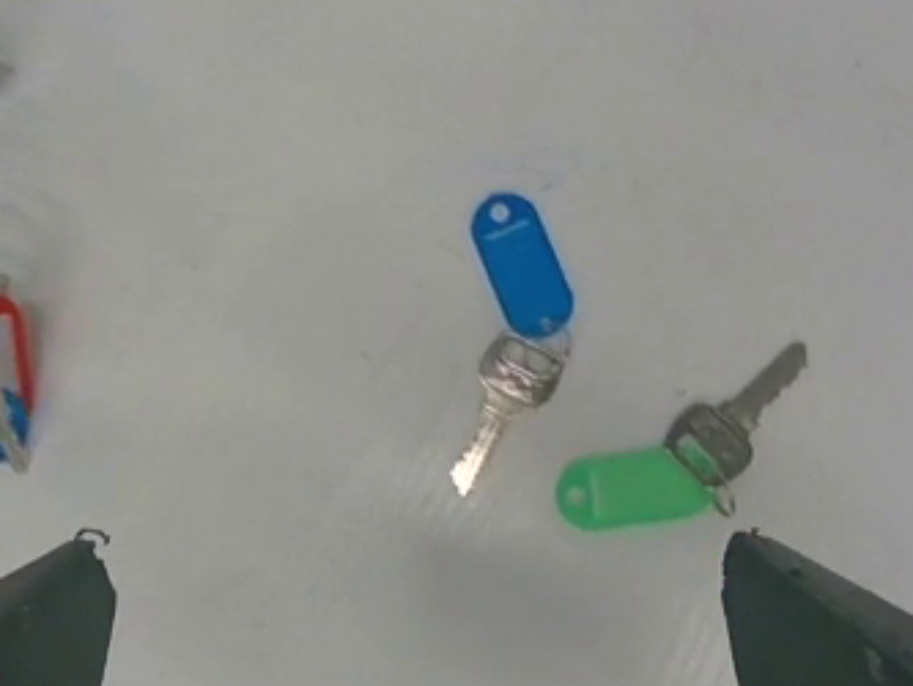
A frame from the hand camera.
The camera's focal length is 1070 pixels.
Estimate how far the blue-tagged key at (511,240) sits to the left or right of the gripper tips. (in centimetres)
2.8 cm to the right
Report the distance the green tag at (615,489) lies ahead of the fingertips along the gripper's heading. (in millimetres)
~114 mm
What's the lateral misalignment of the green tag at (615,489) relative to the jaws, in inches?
2.3 in to the right
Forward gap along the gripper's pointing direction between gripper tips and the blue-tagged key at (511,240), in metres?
~0.181 m
